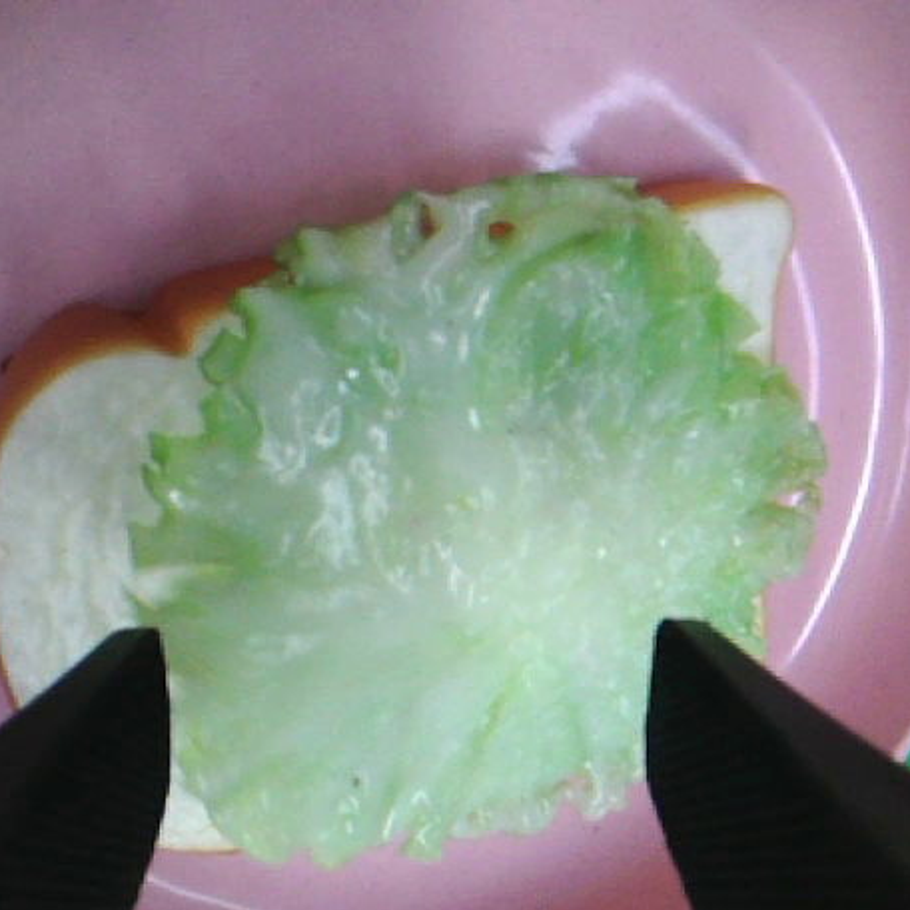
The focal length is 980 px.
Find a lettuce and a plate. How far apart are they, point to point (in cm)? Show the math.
Lettuce: at (491, 448), depth ≈ 15.1 cm
Plate: at (2, 160), depth ≈ 13.0 cm
Offset in the image plane ≈ 7.6 cm
Depth offset = 15.1 - 13.0 = 2.1 cm
Distance = √(offset in the image plane² + depth offset²) = √(7.6² + 2.1²) = 7.9 cm
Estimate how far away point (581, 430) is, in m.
0.151
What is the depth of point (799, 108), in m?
0.160
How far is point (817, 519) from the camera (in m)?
0.192
